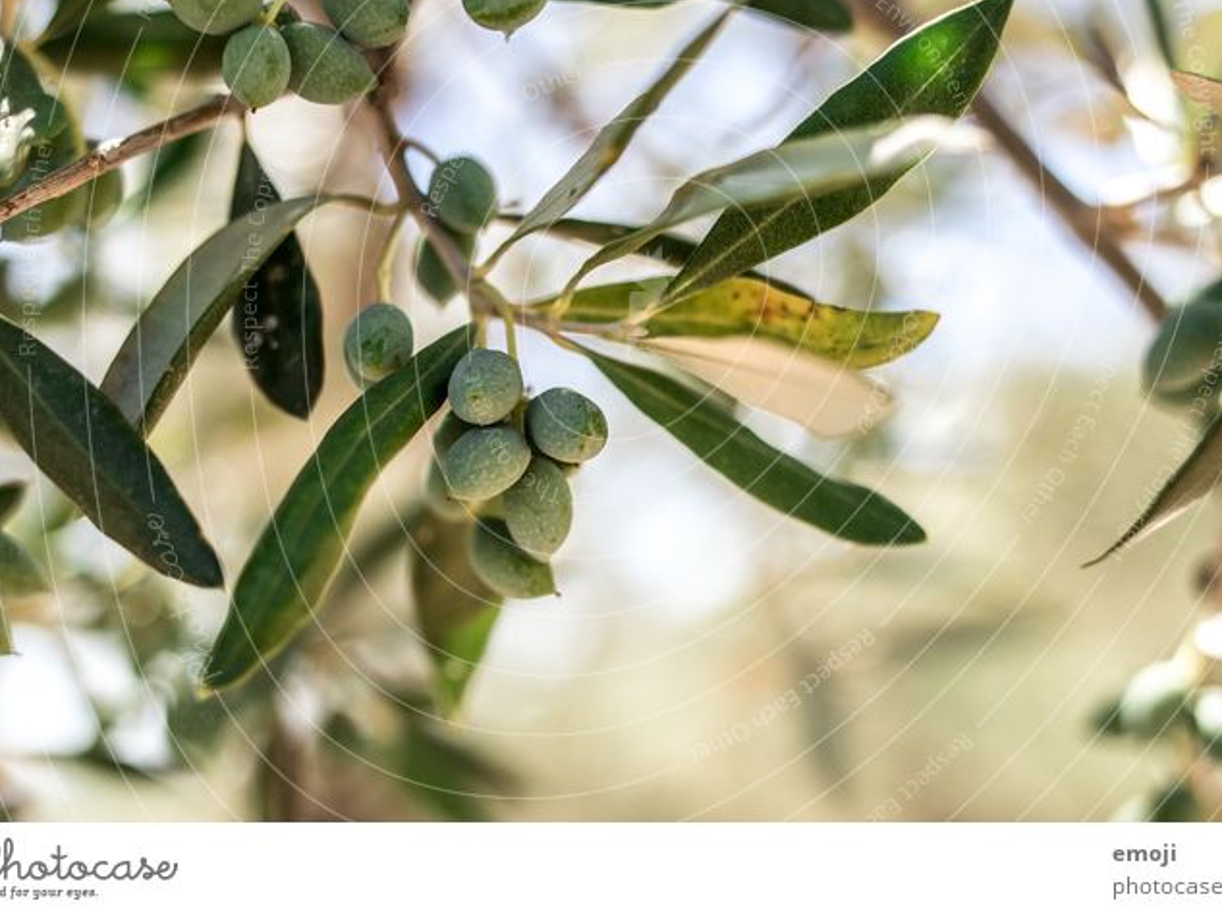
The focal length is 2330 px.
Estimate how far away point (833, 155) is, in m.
0.334
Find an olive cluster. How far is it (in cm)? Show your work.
Pixel: (512, 468)
Edges: (502, 352), (518, 597)
Size in pixels = √((518 − 502)² + (597 − 352)²) = 246 px
True size ≈ 3.5 cm
Distance from the camera = focal length × true size / size in pixels = 2330 × 3.5 / 246 = 33.2 cm
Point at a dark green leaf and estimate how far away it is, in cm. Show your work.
Pixel: (325, 514)
Edges: (209, 688), (460, 329)
Size in pixels = √((460 − 209)² + (688 − 329)²) = 438 px
True size ≈ 6.4 cm
Distance from the camera = focal length × true size / size in pixels = 2330 × 6.4 / 438 = 34.0 cm
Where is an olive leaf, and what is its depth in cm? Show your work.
Pixel: (757, 319)
Edges: (533, 307), (927, 334)
Size in pixels = √((927 − 533)² + (334 − 307)²) = 395 px
True size ≈ 6.2 cm
Distance from the camera = focal length × true size / size in pixels = 2330 × 6.2 / 395 = 36.6 cm
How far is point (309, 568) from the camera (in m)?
0.339
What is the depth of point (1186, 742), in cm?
47.6
